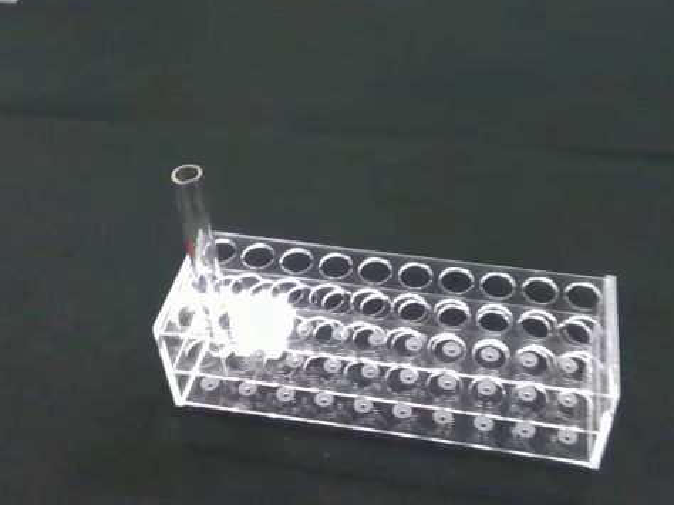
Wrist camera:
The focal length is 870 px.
For the test tube to get to the rack near 386,346, it must be dragged across the image to the right.
Vertical direction in the photo, the test tube to the rack near 386,346: down.
